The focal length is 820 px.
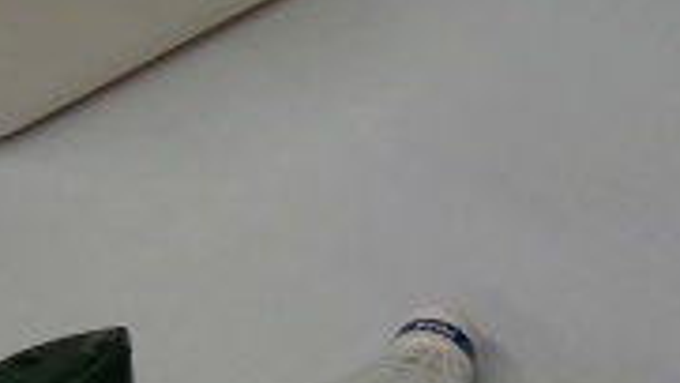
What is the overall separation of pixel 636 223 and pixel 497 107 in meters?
0.088

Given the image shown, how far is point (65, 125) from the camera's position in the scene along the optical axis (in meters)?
0.390

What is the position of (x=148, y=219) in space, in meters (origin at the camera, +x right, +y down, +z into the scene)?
(-0.072, 0.012, 0.327)

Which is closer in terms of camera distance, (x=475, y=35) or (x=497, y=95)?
(x=497, y=95)

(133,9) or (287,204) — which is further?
(133,9)

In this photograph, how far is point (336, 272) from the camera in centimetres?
28.4

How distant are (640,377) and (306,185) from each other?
0.151 metres

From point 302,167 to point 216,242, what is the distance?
0.048m

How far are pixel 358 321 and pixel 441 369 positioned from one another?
56mm

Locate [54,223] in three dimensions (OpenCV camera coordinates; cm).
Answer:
(-11.0, 1.4, 33.7)

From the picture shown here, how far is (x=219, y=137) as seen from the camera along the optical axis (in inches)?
14.16

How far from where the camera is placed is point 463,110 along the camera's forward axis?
1.115ft

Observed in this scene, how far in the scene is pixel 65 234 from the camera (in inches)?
13.00

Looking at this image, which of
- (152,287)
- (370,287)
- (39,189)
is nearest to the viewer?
(370,287)

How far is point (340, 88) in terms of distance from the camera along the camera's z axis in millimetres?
370

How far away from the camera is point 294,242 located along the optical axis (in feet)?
0.983

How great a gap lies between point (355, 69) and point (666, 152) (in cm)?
14.6

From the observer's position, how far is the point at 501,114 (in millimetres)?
334

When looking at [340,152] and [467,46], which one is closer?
[340,152]

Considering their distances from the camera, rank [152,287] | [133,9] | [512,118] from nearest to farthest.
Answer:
[152,287], [512,118], [133,9]

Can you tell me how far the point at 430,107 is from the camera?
1.135 ft

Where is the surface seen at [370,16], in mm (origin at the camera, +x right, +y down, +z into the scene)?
(16, -84, 413)

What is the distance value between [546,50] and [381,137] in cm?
8.8
